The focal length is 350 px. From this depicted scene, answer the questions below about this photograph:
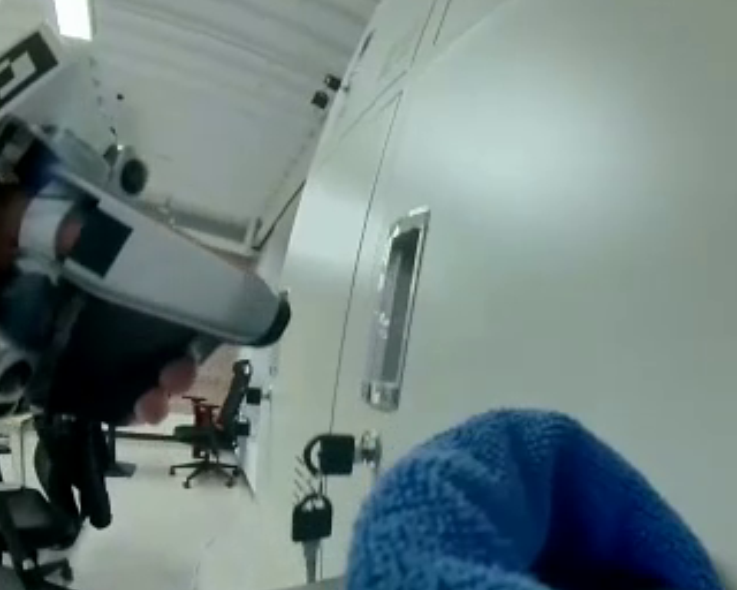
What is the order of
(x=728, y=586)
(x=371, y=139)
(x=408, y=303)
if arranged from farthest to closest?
(x=371, y=139) → (x=408, y=303) → (x=728, y=586)

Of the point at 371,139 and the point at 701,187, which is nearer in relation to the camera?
the point at 701,187

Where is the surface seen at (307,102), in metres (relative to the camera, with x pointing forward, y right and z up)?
(2.530, -0.483, 1.361)

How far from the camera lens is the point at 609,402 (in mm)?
72

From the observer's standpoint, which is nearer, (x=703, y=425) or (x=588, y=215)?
(x=703, y=425)

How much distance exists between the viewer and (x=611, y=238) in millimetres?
85

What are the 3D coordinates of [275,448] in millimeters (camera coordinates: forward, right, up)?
(383, -113, -166)

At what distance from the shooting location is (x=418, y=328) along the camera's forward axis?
165 millimetres

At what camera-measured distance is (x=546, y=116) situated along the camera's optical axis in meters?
0.125

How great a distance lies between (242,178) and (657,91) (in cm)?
395.3

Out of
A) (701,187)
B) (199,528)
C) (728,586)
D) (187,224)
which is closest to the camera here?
(728,586)

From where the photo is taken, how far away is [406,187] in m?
0.220

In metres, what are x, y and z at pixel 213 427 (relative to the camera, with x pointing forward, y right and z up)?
(3.273, -1.550, -1.185)

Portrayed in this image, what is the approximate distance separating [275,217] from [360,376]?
3971 millimetres

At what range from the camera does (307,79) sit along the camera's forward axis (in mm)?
2319

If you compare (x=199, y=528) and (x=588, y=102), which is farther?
(x=199, y=528)

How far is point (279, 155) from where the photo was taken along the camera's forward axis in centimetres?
319.9

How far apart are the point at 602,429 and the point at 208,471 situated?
3744 mm

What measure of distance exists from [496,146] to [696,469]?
0.486 ft

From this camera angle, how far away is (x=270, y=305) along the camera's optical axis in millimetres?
141

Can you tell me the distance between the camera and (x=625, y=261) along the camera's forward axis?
7.9 cm

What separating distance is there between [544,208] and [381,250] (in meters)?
0.126
